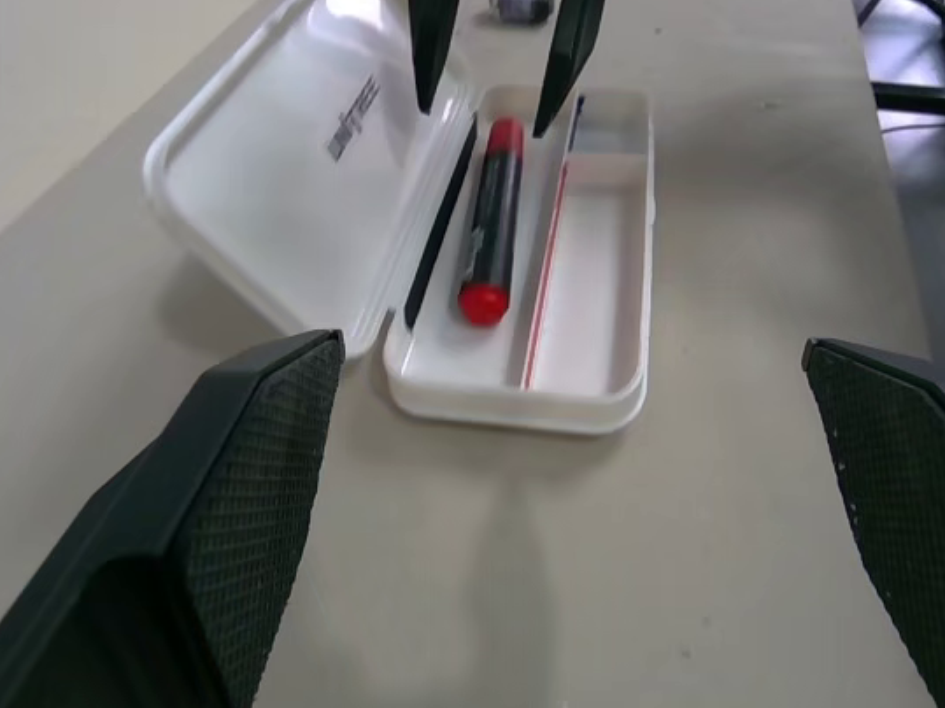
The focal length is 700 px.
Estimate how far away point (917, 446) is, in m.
0.074
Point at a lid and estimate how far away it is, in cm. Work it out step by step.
Position in the image: (300, 176)
Edge pixels: (236, 52), (428, 229)
Size in pixels = √((428 − 236)² + (229 − 52)²) = 261 px
Actual size ≈ 10.0 cm
Depth = focal length × actual size ÷ size in pixels = 700 × 10.0 ÷ 261 = 26.8 cm
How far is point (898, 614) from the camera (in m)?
0.079
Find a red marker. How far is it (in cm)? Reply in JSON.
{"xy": [486, 281], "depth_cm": 25.9}
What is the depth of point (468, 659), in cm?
18.8
